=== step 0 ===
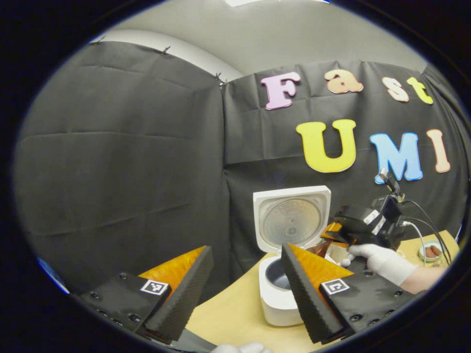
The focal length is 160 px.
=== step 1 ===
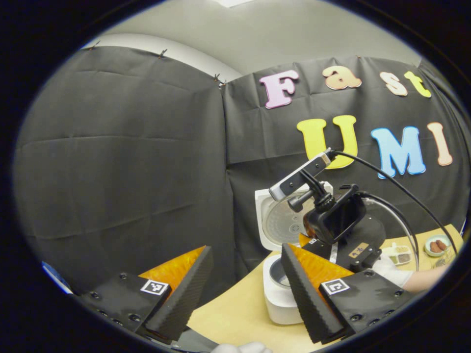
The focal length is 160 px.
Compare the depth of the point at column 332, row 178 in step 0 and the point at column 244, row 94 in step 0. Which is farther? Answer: Of the pair the point at column 332, row 178 in step 0 and the point at column 244, row 94 in step 0, the one farther out is the point at column 244, row 94 in step 0.
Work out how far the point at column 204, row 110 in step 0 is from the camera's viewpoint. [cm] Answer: From the lens, the point at column 204, row 110 in step 0 is about 98.4 centimetres away.
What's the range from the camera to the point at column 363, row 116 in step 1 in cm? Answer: Along the camera's viewing axis, the point at column 363, row 116 in step 1 is 60.5 centimetres out.
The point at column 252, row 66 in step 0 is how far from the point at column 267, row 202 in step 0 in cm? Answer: Taking depth into account, the point at column 267, row 202 in step 0 and the point at column 252, row 66 in step 0 are 278.0 centimetres apart.
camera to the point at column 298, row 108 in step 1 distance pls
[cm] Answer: From where the picture was taken, the point at column 298, row 108 in step 1 is about 83.3 centimetres away.
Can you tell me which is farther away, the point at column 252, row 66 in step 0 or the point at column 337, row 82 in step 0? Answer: Of the point at column 252, row 66 in step 0 and the point at column 337, row 82 in step 0, the one sitting further away is the point at column 252, row 66 in step 0.
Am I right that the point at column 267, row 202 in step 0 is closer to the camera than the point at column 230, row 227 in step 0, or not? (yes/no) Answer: Yes
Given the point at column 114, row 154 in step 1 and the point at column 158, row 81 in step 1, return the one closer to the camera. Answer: Weighing the point at column 114, row 154 in step 1 against the point at column 158, row 81 in step 1 for camera distance, the nearer is the point at column 114, row 154 in step 1.
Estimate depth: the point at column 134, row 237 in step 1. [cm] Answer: Along the camera's viewing axis, the point at column 134, row 237 in step 1 is 54.8 centimetres out.
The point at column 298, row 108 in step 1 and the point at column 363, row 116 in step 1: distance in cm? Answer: Straight-line distance, the point at column 298, row 108 in step 1 to the point at column 363, row 116 in step 1: 41.5 centimetres.
